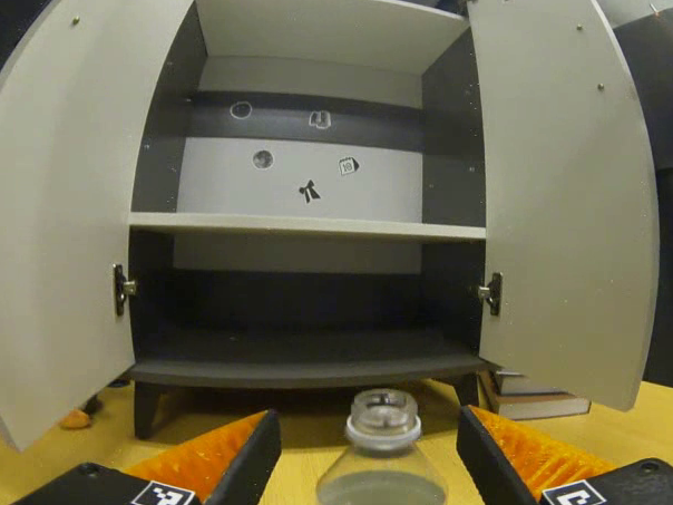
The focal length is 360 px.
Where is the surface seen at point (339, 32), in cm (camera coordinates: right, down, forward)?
(-0.6, -46.1, 54.4)

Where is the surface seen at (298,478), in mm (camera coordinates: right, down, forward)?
(-52, 293, 331)

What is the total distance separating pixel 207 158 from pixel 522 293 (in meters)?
0.57

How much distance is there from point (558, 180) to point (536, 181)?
0.118ft

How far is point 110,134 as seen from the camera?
0.887 feet

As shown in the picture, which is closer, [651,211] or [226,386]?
[651,211]

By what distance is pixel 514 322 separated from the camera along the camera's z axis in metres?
0.37

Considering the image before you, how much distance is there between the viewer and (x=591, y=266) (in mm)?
265

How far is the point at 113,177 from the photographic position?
0.959 ft

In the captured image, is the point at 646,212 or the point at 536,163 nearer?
the point at 646,212

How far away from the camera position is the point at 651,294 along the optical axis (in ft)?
0.66

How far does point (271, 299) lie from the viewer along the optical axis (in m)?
0.60

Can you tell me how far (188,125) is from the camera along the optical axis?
1.934 feet

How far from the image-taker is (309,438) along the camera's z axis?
1.405 ft

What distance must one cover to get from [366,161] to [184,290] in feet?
1.41

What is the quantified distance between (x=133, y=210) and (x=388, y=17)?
0.53 m

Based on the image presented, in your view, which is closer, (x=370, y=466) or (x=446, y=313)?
(x=370, y=466)
